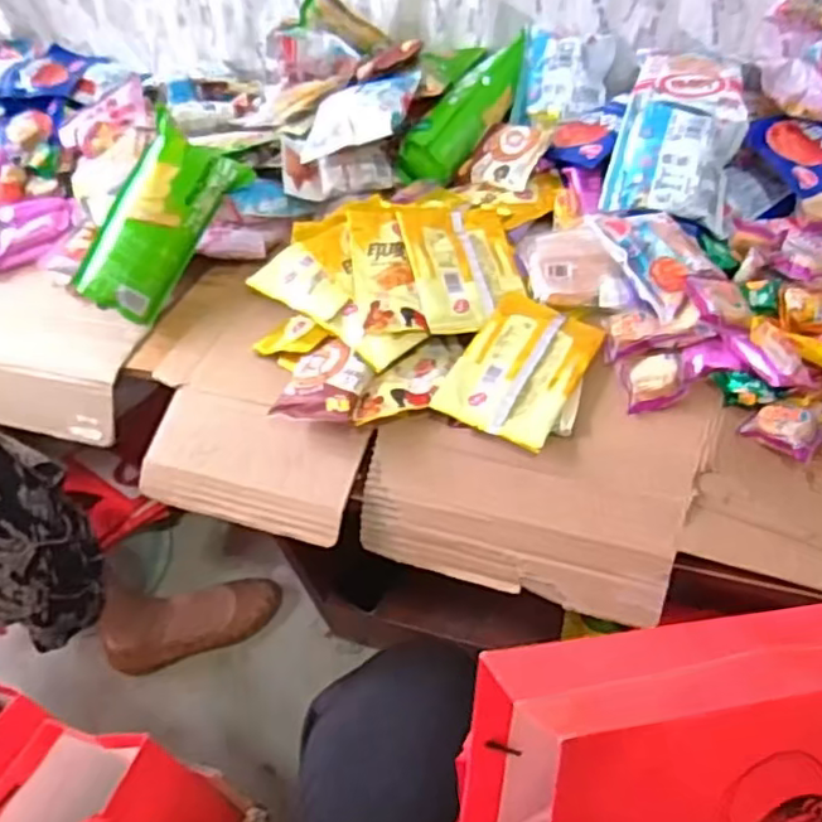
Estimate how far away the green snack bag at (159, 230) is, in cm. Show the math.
Opposite edges: (203, 145), (117, 313)
Physical span ≈ 19.3 cm
Span in pixels = √((203 - 117)² + (313 - 145)²) = 189 px
Focal length ≈ 770 px
Depth = focal length · physical span / span in pixels = 770 · 19.3 / 189 = 78.6 cm
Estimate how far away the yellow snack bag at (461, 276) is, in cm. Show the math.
Opposite edges: (440, 201), (474, 332)
Physical span ≈ 12.8 cm
Span in pixels = √((474 - 440)² + (332 - 201)²) = 135 px
Depth = focal length · physical span / span in pixels = 770 · 12.8 / 135 = 73.0 cm
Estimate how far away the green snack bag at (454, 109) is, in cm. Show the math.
Opposite edges: (526, 36), (405, 176)
Physical span ≈ 21.1 cm
Span in pixels = √((526 - 405)² + (176 - 36)²) = 185 px
Depth = focal length · physical span / span in pixels = 770 · 21.1 / 185 = 87.8 cm
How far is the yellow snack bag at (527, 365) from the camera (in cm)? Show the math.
Opposite edges: (552, 308), (483, 433)
Physical span ≈ 12.5 cm
Span in pixels = √((552 - 483)² + (433 - 308)²) = 143 px
Depth = focal length · physical span / span in pixels = 770 · 12.5 / 143 = 67.3 cm
